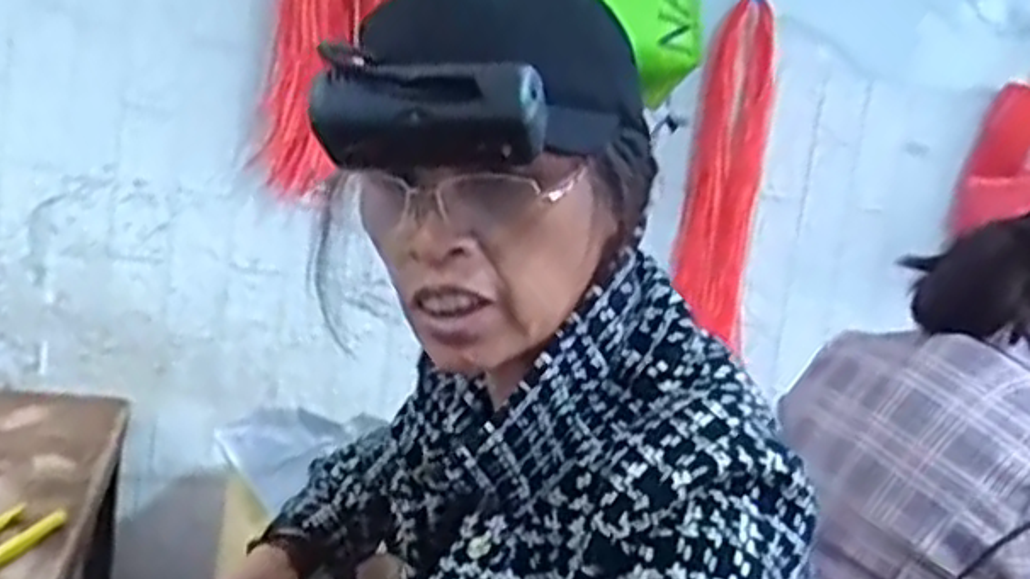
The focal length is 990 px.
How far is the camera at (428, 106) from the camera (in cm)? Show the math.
Opposite edges: (308, 102), (546, 128)
True size ≈ 10.6 cm
Apparent size = sqrt((546 - 308)^2 + (128 - 102)^2) = 239 px
Distance = focal length * true size / apparent size = 990 * 10.6 / 239 = 43.9 cm
